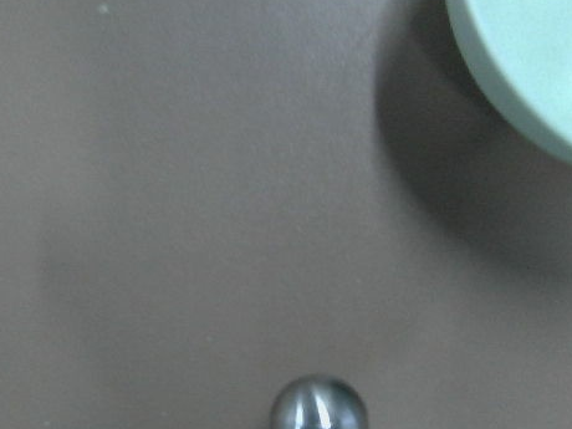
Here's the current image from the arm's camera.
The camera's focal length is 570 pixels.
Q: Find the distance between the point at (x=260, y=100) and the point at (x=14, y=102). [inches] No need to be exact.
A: Approx. 3 in
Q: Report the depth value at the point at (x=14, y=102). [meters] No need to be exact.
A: Approx. 0.20 m
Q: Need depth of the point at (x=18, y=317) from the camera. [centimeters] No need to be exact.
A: Approx. 19 cm
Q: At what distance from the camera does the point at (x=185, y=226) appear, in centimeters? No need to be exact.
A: Approx. 20 cm
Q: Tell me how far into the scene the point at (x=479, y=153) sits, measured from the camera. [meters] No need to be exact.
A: Approx. 0.20 m
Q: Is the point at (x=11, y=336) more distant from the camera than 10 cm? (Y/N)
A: Y
